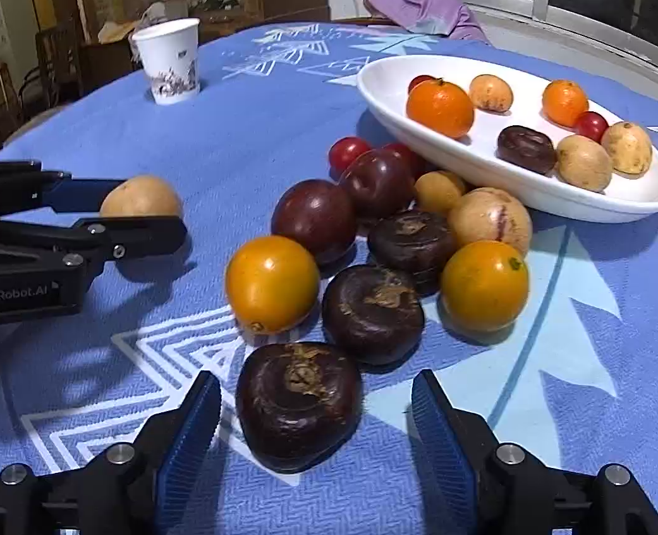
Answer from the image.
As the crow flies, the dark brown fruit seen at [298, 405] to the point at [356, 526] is 5 centimetres.
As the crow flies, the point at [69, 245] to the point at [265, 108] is 26 centimetres.
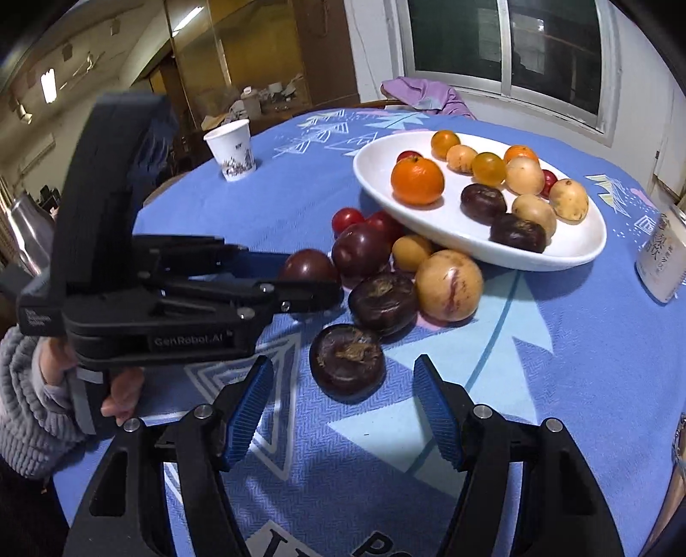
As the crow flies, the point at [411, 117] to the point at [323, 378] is 54 centimetres.
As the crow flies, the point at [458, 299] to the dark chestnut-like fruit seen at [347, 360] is 7 centimetres.
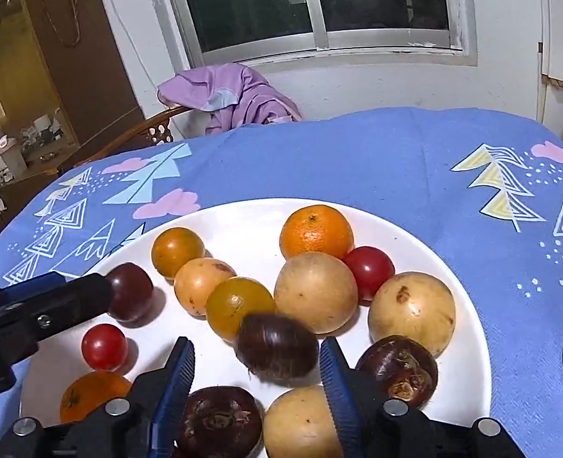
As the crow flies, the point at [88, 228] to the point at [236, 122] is 69 centimetres.
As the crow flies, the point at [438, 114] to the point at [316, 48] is 95 centimetres.
